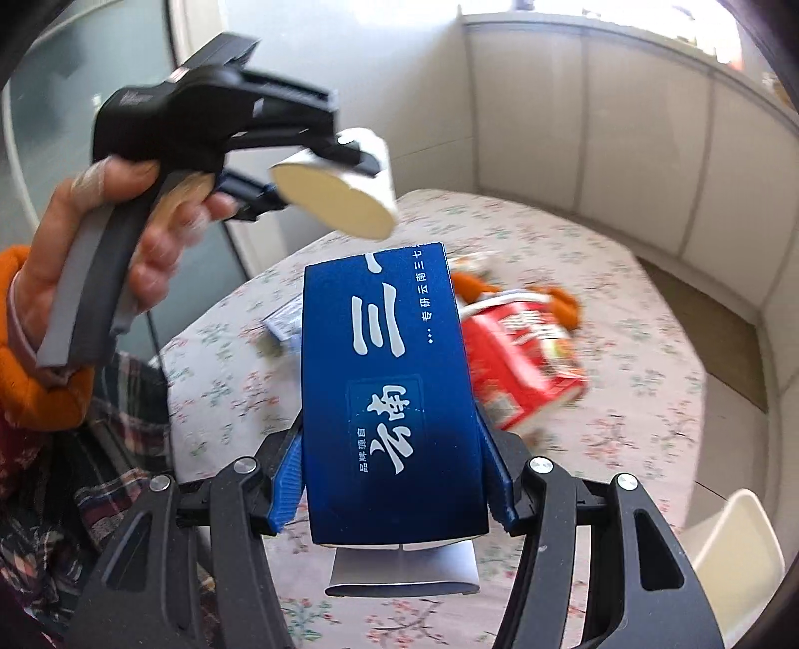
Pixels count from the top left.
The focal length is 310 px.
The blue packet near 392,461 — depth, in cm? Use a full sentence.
The blue packet near 392,461 lies at roughly 8.8 cm from the camera.

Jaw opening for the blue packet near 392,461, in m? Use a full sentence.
In reality, the blue packet near 392,461 is 0.055 m wide.

